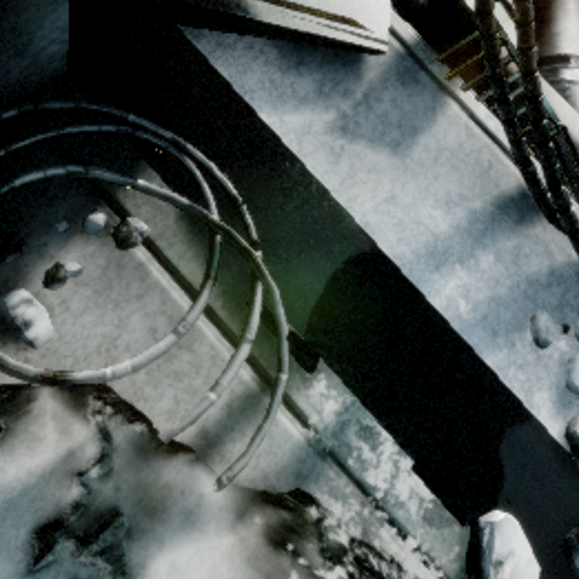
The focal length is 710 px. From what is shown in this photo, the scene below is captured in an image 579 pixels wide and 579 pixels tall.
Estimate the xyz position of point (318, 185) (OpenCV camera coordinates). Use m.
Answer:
(0.08, -0.27, 1.80)

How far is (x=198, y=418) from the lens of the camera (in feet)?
5.13

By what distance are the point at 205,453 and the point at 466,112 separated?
114 cm

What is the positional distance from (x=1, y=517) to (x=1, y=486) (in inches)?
1.8

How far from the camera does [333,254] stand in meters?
1.75

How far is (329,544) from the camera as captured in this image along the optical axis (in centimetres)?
147

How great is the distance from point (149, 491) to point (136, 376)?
0.77ft

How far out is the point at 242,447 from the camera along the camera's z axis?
5.21 ft

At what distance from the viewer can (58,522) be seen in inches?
51.3

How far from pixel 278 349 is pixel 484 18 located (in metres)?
0.92

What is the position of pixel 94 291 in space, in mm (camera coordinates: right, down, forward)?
(-385, -15, 1600)

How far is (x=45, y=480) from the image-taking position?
1342 millimetres

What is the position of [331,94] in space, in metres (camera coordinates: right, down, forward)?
(0.11, -0.53, 1.89)

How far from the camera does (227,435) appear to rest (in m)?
1.59

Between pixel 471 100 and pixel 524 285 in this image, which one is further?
pixel 471 100

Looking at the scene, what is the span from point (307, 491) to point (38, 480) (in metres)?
0.52

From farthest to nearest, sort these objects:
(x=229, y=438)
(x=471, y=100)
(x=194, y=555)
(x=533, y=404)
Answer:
(x=471, y=100)
(x=533, y=404)
(x=229, y=438)
(x=194, y=555)

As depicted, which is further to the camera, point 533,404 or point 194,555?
point 533,404

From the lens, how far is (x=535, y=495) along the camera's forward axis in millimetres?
1711

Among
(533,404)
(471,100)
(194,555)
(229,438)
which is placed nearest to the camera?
(194,555)

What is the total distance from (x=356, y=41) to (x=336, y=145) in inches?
11.9

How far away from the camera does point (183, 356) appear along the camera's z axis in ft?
5.28

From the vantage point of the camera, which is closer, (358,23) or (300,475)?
(300,475)
